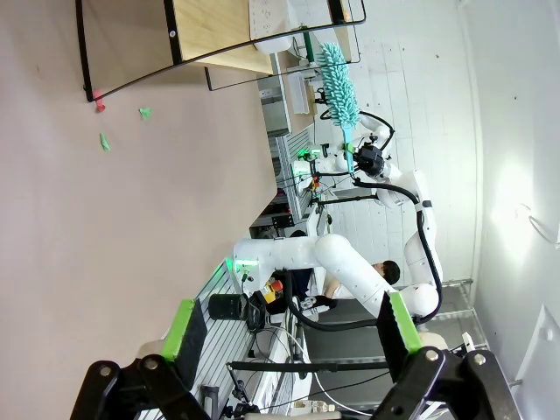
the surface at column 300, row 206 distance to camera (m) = 2.17
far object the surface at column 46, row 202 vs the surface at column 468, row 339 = surface at column 468, row 339
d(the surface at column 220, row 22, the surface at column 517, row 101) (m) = 2.58
